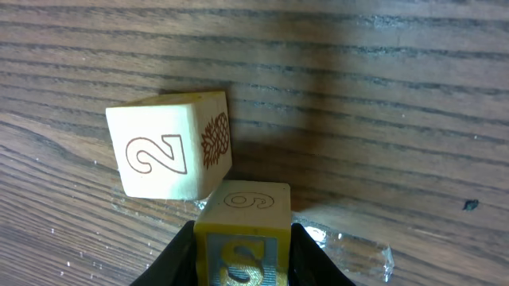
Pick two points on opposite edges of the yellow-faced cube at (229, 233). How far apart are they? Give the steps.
True size ≈ 2.8 cm
Edges: (195, 233), (290, 233)
Size in pixels = 290 − 195 = 95 px
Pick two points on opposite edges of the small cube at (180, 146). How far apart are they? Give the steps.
True size ≈ 3.9 cm
Edges: (115, 151), (229, 143)
Size in pixels = √((229 − 115)² + (151 − 143)²) = 114 px
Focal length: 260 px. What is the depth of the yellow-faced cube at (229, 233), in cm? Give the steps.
Depth = focal length × true size ÷ size in pixels = 260 × 2.8 ÷ 95 = 7.7 cm
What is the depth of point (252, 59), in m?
0.09
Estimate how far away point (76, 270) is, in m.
0.15
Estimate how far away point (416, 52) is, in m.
0.08
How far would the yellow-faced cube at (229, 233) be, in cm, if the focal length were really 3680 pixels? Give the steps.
Depth = focal length × true size ÷ size in pixels = 3680 × 2.8 ÷ 95 = 108.5 cm
